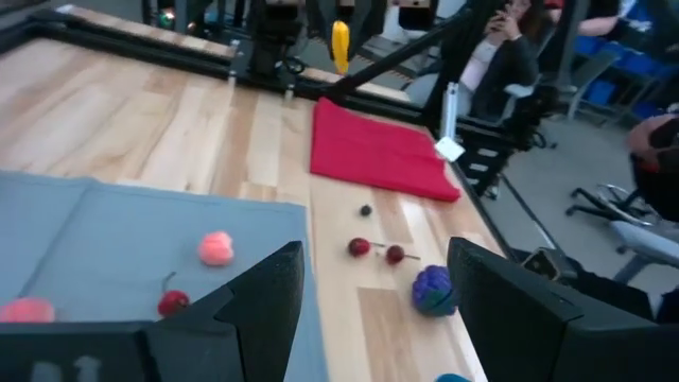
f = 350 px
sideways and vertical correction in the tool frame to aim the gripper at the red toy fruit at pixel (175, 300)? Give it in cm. left 14.4; down 11.6
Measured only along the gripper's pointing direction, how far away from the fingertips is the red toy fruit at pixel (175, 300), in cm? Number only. 12.9
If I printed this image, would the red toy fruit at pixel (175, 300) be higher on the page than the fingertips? no
